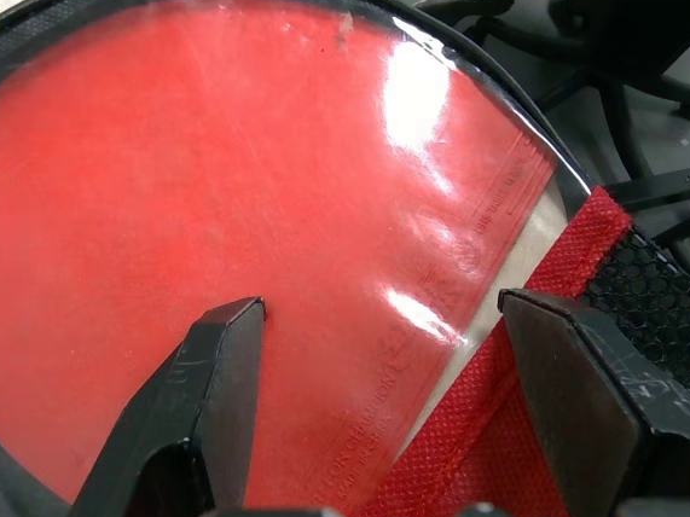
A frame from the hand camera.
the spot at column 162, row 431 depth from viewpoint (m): 0.061
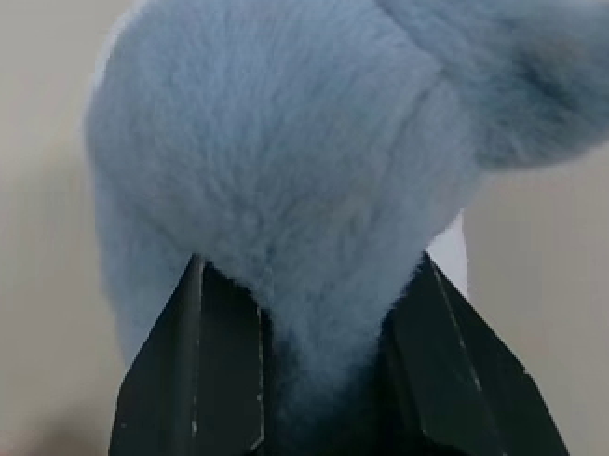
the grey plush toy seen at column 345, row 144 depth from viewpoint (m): 0.070
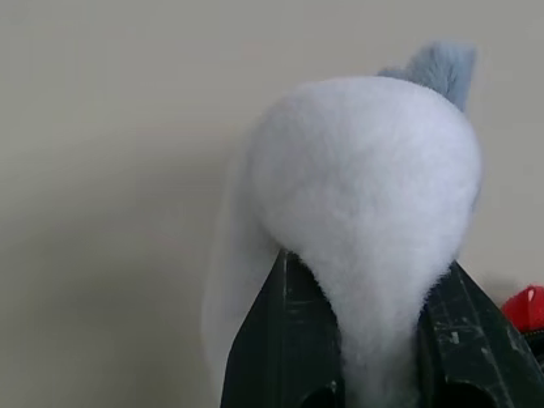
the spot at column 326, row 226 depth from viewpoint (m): 0.070
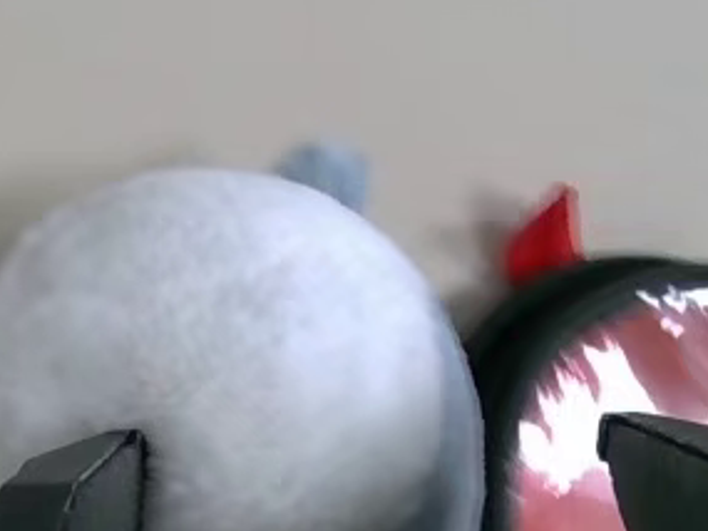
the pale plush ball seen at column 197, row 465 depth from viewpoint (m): 0.097
